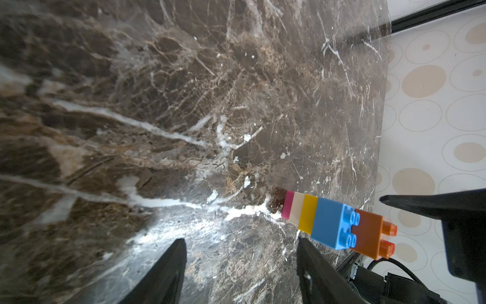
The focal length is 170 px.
fingertips to the end blue brick under 13 cm? yes
Along the direction of approach, how far does the yellow block located at x=307, y=212 lie ahead of the tips, in cm? A rough figure will do. Leave out the unit. 5
How far apart sideways are the gripper tips and the yellow block located at x=307, y=212, and in what direction, in cm? A rough figure will do. Leave out the unit. Count right as positive. +6
